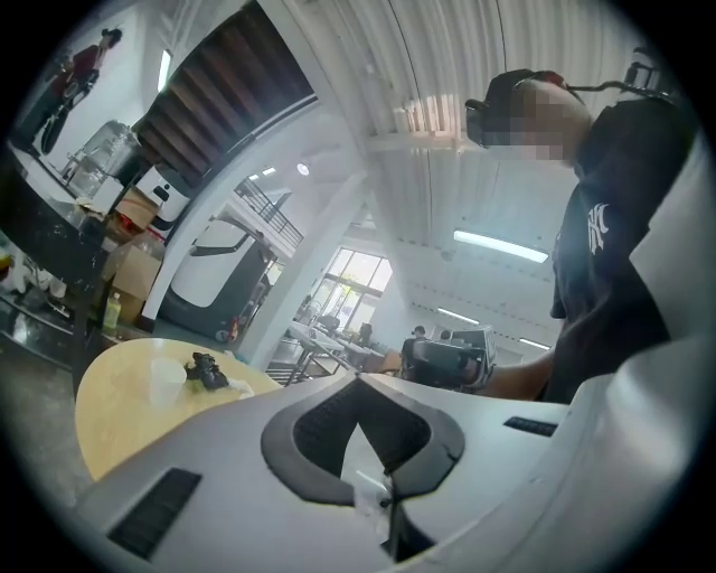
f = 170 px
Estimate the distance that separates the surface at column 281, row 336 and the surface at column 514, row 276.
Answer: 140.0 inches
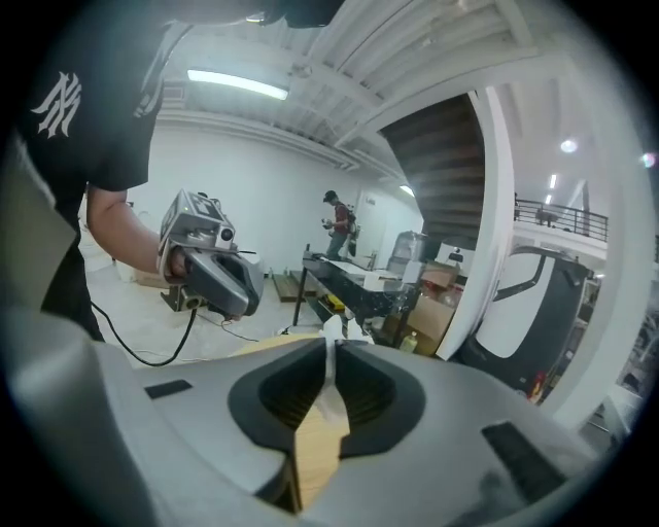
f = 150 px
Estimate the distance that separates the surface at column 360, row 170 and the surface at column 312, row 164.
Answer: 46.3 inches
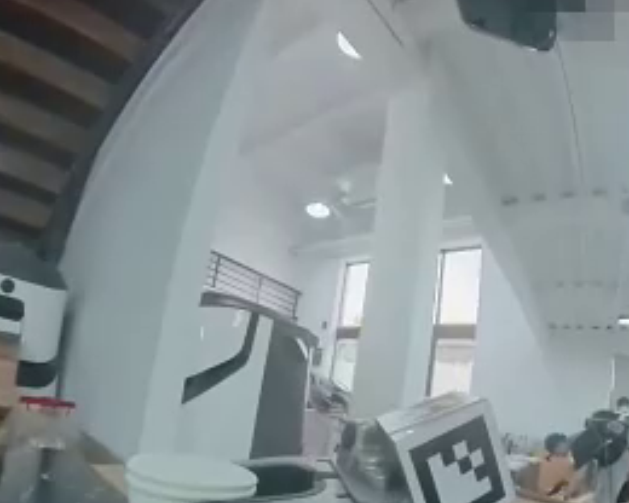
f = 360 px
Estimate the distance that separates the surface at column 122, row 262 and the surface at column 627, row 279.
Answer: 185.3 inches
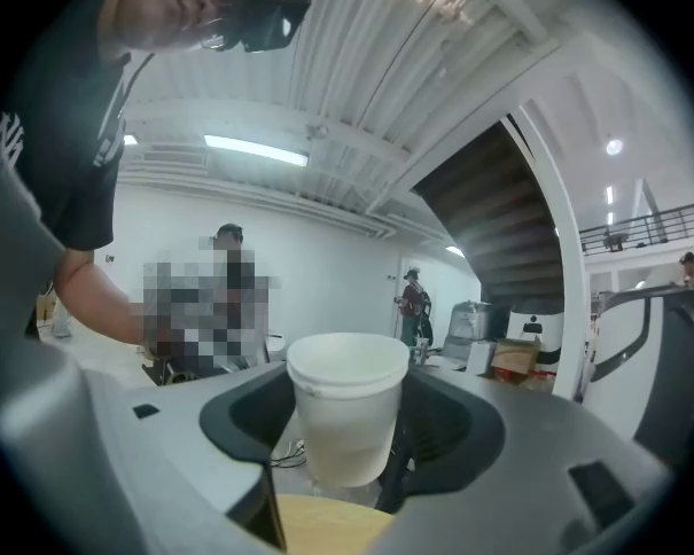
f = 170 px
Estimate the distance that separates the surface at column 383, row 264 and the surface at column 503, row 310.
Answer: 83.4 inches
